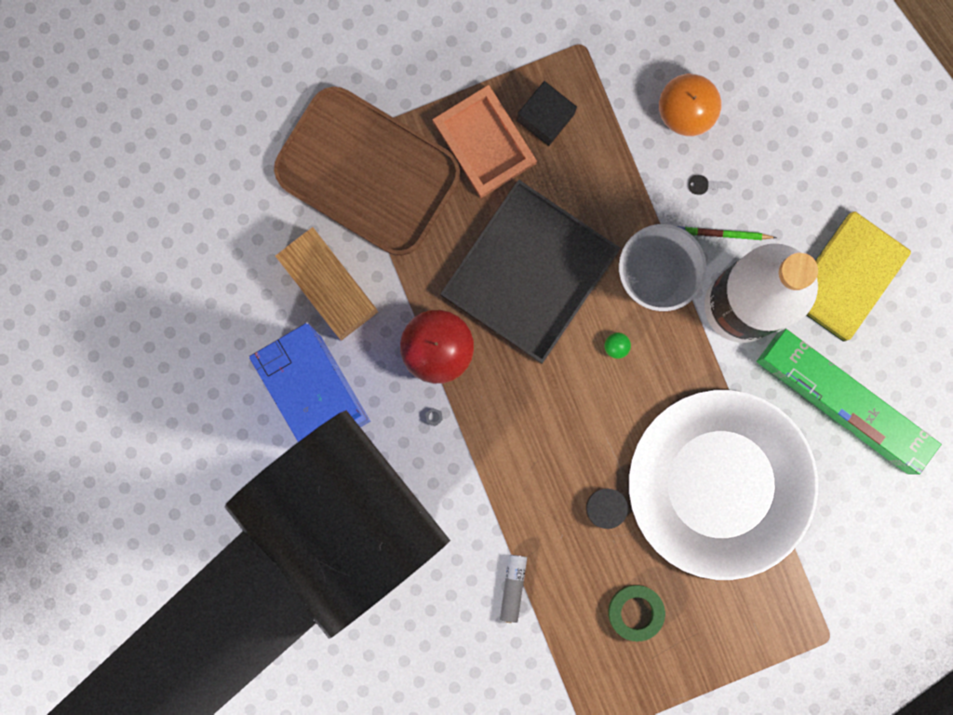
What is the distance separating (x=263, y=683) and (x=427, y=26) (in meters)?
0.677

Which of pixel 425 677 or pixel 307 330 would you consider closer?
pixel 307 330

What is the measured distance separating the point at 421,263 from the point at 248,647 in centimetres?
84.0

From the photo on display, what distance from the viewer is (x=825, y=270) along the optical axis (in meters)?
1.746

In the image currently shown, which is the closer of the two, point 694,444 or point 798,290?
point 798,290

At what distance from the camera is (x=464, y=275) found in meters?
1.764

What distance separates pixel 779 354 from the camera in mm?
1720

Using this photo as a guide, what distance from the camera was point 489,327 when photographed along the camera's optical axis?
5.737 feet

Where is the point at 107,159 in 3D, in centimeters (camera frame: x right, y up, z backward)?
(-37.1, 19.9, -177.2)

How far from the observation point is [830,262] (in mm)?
1747

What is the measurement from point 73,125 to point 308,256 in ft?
0.929

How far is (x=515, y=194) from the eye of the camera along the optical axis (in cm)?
177.0

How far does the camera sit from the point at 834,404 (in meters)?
1.717

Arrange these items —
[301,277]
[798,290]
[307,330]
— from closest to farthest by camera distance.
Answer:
[798,290] < [307,330] < [301,277]

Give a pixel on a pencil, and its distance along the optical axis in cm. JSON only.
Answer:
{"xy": [727, 234], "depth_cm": 176.6}

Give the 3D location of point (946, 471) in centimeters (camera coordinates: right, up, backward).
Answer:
(47.0, -11.4, -176.0)

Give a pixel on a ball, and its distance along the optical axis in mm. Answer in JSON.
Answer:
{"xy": [617, 345], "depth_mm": 1737}

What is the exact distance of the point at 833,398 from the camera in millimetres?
1717

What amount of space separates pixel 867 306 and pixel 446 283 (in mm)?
419
